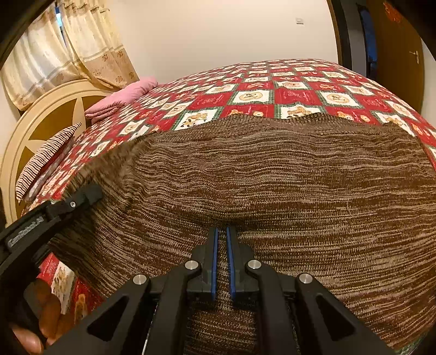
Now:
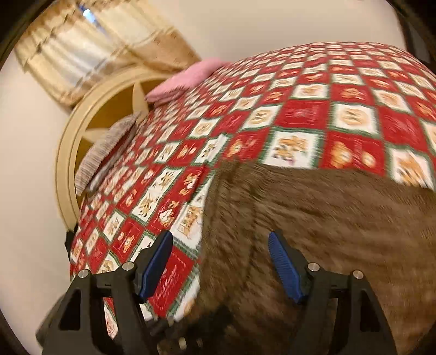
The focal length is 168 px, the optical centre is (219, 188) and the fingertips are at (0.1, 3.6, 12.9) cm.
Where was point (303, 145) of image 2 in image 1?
[204, 116]
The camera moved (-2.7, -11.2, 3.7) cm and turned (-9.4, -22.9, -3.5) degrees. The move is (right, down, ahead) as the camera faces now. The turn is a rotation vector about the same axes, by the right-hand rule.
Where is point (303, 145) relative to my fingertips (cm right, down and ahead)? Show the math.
Match in image 1: (204, 116)
Lens distortion: large, but it mostly cancels out here
With the camera's turn undone = (204, 116) rotated by (9.4, 22.9, 3.5) degrees = (281, 76)
Disparity in y = 76 - 145 = -69 px
Pixels from centre = 76 - 188 = -112 px
Depth = (focal length * move down - pixels from centre * move ahead) / disparity = (168 * (-11.2) - (-112) * 3.7) / (-69) = (-1881.6 - (-414.4)) / (-69) = -1467.2 / (-69) = 21.3 cm
Right of the camera ≈ 12.1 cm
Down from the camera ≈ -6.1 cm
From the fingertips = (right, down, depth) - fingertips = (12.1, -6.1, 21.3) - (0.1, 3.6, 12.9) = (12.0, -9.7, 8.4) cm
Is that point where the fingertips would close? no
